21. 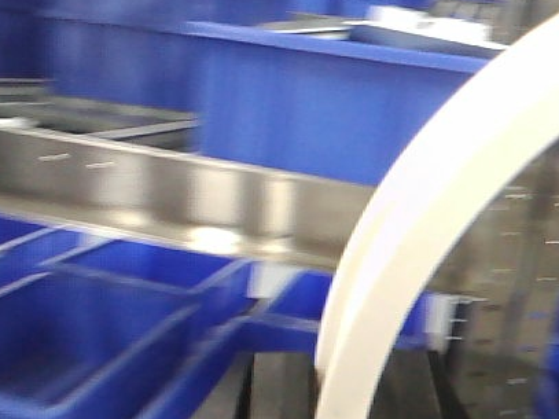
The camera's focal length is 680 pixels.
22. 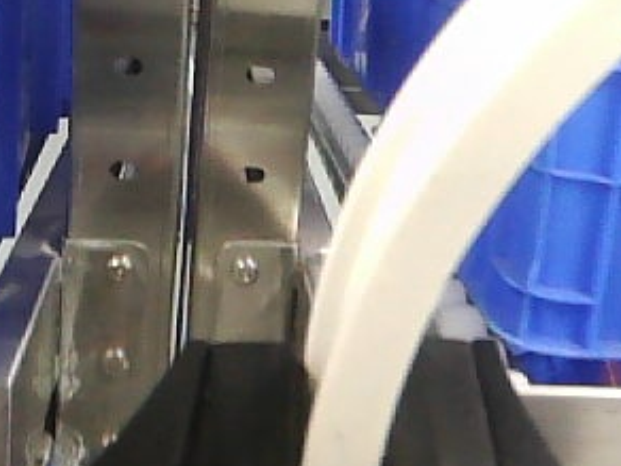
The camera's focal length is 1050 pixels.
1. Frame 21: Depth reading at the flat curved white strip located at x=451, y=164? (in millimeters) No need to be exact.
around 84 mm
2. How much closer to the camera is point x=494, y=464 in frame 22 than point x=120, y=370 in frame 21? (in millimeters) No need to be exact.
958 mm
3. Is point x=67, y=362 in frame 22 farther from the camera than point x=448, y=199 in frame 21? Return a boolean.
true
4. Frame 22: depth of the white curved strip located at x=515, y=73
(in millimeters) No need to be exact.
around 81 mm
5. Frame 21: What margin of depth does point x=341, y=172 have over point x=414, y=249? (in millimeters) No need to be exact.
around 716 mm
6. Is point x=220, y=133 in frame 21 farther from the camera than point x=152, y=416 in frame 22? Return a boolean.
true
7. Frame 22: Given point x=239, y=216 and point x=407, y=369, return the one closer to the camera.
point x=407, y=369
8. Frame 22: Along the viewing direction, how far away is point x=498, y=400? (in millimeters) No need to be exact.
around 97 mm
